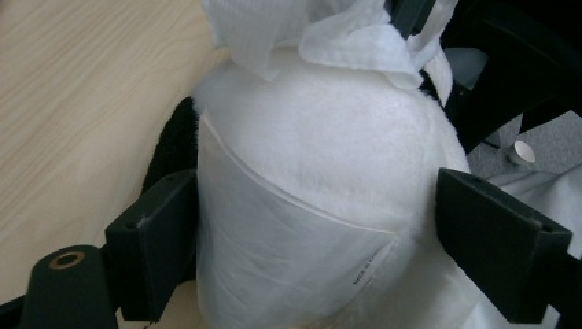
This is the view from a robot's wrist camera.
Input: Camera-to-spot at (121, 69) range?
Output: Roughly 8.7 in from the viewpoint.
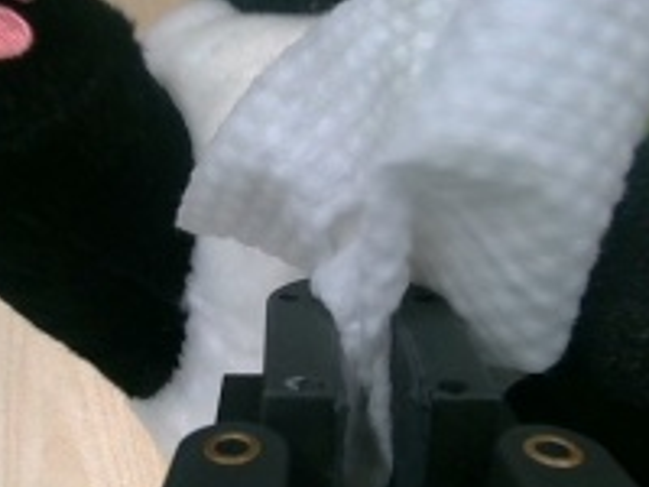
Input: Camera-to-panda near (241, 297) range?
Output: Roughly 4.2 in from the viewpoint.
